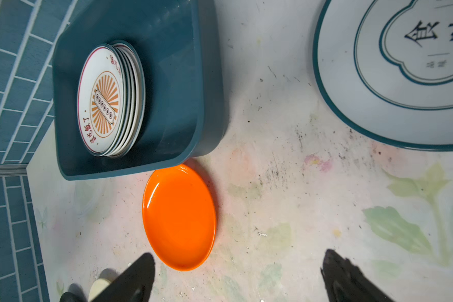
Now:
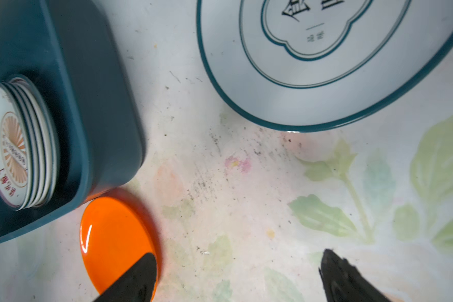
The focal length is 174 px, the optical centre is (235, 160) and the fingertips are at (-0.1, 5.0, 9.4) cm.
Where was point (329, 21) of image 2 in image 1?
out of view
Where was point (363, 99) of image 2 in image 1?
out of view
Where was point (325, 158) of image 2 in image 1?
[414, 177]
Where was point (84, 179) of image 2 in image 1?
[191, 147]
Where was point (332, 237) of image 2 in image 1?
[403, 251]
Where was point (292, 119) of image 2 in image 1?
[390, 133]
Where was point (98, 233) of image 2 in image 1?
[162, 193]
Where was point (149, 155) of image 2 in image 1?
[227, 136]
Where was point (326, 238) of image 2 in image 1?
[396, 250]
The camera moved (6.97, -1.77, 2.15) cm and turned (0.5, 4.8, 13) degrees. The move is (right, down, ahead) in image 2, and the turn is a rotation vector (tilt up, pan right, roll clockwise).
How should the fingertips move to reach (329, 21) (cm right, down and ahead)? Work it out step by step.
Match in image 1: out of view, so can't triangulate
Depth ≈ 13.3 cm
Right of the camera ≈ 7.2 cm
Down from the camera ≈ -10.0 cm
Offset = (right, down, depth) - fingertips = (7.2, -10.0, 13.3) - (-0.1, 5.0, 9.4) = (7.3, -15.0, 3.9) cm
Between the fingers? no
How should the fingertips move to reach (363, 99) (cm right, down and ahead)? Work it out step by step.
Match in image 1: out of view, so can't triangulate
Depth ≈ 11.9 cm
Right of the camera ≈ 8.8 cm
Down from the camera ≈ -4.0 cm
Offset = (right, down, depth) - fingertips = (8.8, -4.0, 11.9) - (-0.1, 5.0, 9.4) = (8.9, -9.0, 2.5) cm
Between the fingers? no
